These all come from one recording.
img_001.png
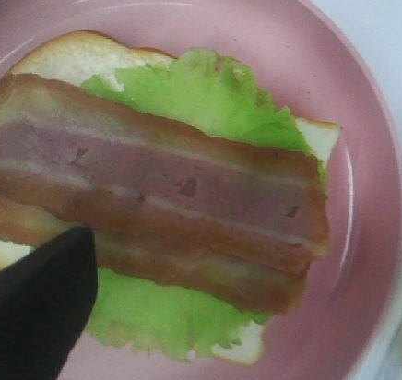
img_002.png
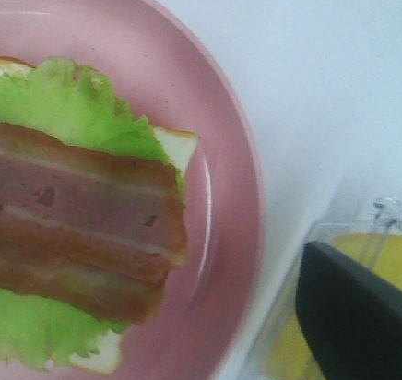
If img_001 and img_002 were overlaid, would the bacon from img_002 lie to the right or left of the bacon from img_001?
Left.
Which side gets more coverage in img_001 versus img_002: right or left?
Left.
